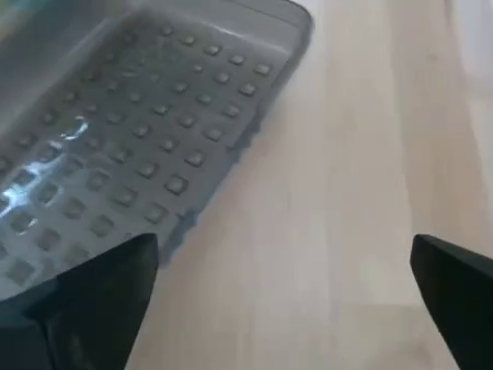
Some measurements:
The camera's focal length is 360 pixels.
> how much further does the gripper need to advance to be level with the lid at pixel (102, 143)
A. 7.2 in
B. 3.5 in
B.
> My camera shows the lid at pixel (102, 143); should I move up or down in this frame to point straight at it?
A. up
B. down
A.
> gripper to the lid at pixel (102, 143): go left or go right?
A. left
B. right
A.
